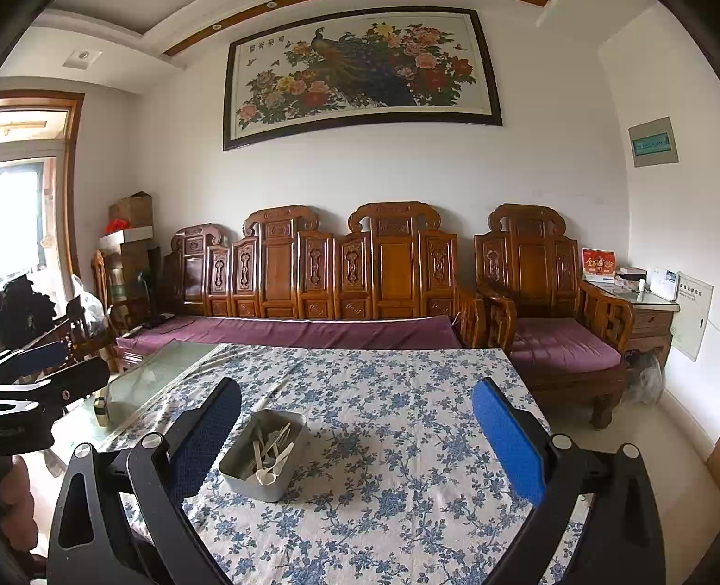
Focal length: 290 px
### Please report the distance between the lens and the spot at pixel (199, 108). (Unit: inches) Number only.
62.7

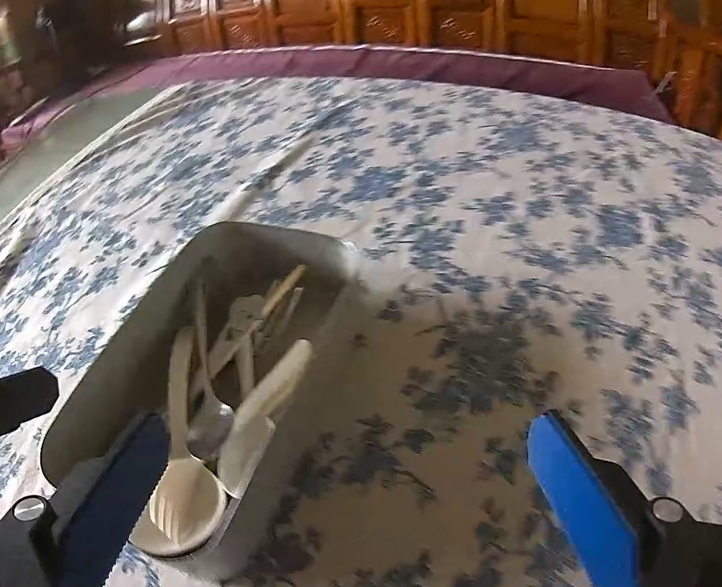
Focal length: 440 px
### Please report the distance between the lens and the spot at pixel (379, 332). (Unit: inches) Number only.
11.4

